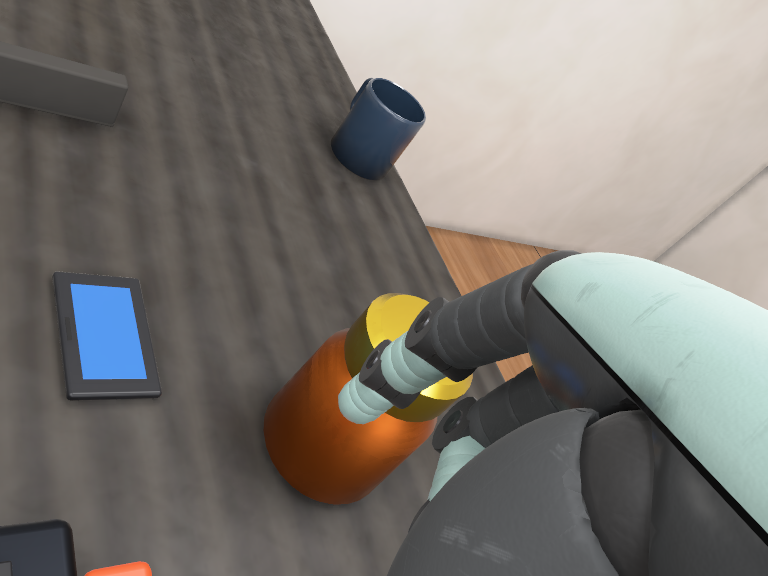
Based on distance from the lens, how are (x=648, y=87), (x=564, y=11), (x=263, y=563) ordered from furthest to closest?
(x=648, y=87)
(x=564, y=11)
(x=263, y=563)

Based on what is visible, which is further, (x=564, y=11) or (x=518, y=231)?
(x=518, y=231)

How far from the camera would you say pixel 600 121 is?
7.507 ft

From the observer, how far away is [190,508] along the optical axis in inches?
17.87

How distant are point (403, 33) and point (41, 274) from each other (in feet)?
4.576

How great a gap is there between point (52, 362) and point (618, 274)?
45.4 centimetres

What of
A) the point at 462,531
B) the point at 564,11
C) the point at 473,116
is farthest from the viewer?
the point at 473,116

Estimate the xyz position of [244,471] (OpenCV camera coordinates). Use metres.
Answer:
(-0.103, 0.135, 0.495)

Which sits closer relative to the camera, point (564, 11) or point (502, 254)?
point (564, 11)

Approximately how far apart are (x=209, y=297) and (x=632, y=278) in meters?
0.522

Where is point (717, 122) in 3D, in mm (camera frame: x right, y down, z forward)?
(1263, -627, 2548)

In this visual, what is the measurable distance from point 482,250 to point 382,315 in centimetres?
211.6

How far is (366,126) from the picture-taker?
814mm

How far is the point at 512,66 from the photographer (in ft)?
6.351

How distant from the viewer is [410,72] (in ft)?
5.969

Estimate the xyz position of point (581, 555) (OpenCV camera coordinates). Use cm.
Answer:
(2.1, 2.8, 7.0)

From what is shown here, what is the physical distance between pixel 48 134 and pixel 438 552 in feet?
2.066

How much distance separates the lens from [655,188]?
2.780 meters

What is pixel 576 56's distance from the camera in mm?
1996

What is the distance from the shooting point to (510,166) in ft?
7.585

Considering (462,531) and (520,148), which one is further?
(520,148)

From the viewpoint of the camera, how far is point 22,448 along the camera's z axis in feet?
1.374

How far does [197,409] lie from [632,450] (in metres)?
0.471
